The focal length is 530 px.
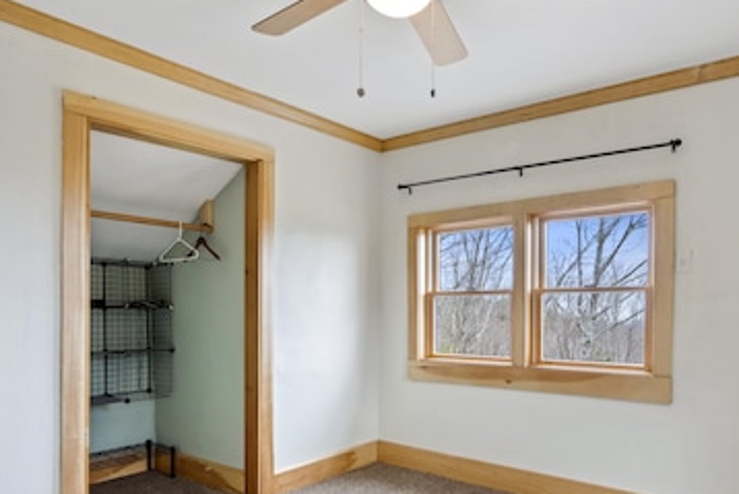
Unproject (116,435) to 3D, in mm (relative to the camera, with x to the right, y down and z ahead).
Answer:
(-1905, 1445, 4040)

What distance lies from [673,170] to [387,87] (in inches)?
66.4

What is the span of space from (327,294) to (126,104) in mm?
1678

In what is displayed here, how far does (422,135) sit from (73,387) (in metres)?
2.78

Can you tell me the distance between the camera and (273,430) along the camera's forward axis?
11.0ft

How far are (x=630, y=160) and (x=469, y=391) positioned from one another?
179cm

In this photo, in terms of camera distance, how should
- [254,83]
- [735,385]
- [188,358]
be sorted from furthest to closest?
1. [188,358]
2. [254,83]
3. [735,385]

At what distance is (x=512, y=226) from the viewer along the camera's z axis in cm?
358

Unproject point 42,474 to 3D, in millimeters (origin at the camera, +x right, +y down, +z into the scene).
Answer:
(-1459, 1030, 2387)

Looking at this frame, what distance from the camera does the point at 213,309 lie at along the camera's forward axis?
3.81 meters

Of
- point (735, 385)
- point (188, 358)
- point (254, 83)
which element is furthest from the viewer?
point (188, 358)

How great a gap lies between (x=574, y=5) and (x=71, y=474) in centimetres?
306

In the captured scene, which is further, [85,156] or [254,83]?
[254,83]

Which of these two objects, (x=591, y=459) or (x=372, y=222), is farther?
(x=372, y=222)

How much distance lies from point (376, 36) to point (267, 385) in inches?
82.7

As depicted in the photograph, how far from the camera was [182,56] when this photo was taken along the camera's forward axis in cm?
301

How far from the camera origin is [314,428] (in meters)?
3.62

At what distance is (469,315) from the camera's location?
151 inches

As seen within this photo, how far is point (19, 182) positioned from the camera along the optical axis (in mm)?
2479

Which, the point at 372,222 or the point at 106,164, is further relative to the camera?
the point at 372,222

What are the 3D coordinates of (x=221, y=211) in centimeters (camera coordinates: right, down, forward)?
(-100, -21, 384)

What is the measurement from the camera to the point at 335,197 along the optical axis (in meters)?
3.98

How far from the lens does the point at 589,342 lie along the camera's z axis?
3.21m
